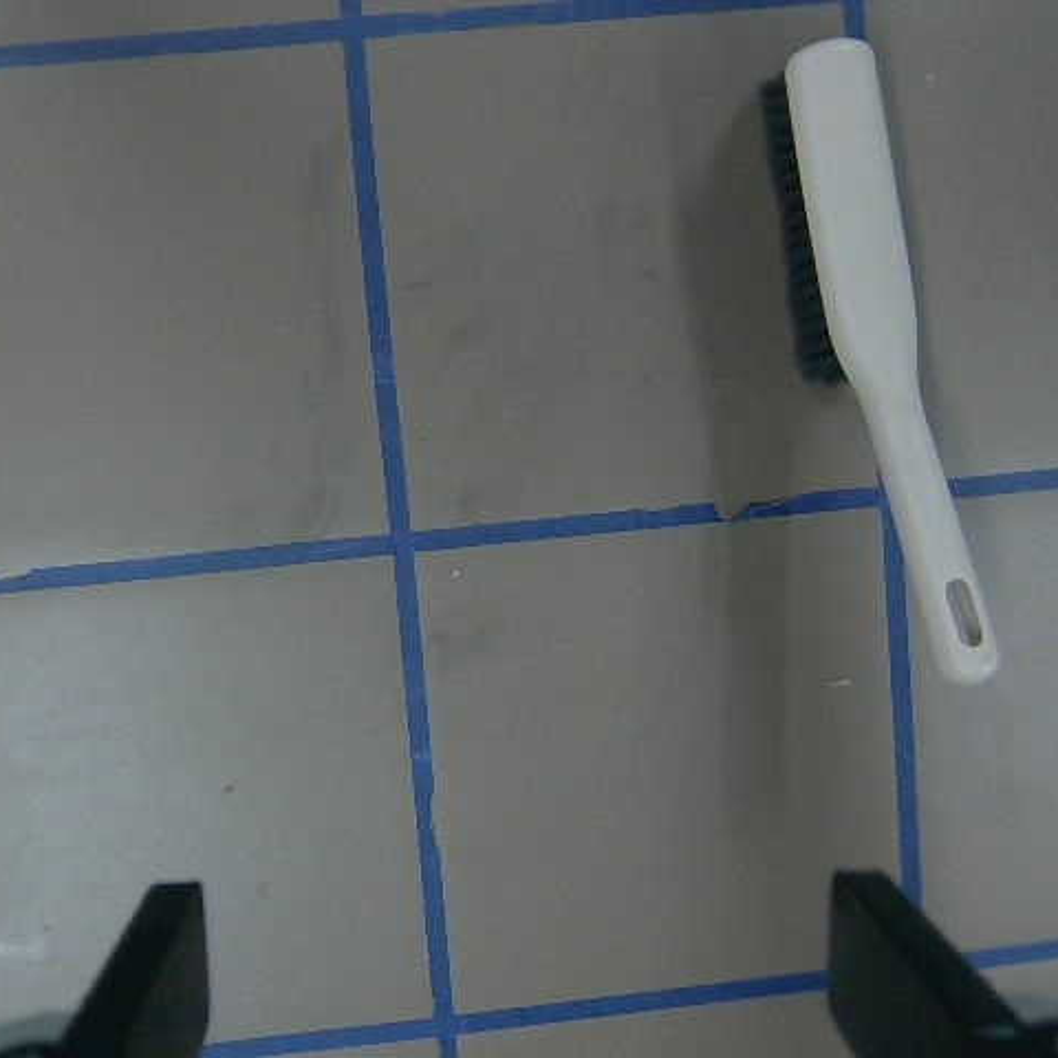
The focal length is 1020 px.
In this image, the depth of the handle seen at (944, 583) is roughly forty-two centimetres.
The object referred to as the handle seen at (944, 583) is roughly twelve centimetres long.
